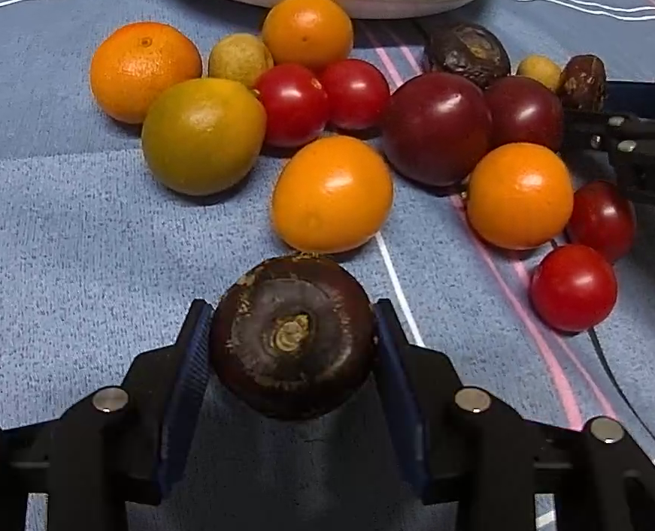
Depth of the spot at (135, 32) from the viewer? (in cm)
Around 14.2 centimeters.
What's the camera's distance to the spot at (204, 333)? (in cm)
Around 10.9 centimeters.
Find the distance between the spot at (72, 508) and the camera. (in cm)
Around 5.4 centimeters.
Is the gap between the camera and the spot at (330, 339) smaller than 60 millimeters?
No.
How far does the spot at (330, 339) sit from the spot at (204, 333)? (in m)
Around 0.031 meters.
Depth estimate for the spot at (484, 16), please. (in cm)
Around 24.1 centimeters.
